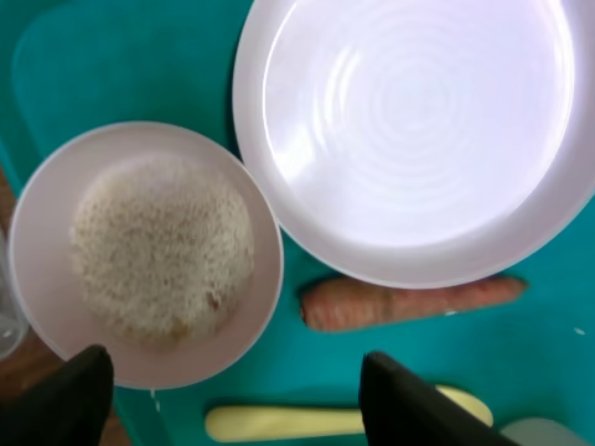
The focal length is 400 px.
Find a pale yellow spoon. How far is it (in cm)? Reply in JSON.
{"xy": [238, 423], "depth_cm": 22.9}
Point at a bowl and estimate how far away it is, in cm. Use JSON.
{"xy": [51, 280], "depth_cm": 18.7}
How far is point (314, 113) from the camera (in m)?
0.20
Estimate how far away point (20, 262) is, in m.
0.17
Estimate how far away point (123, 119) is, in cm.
20.9
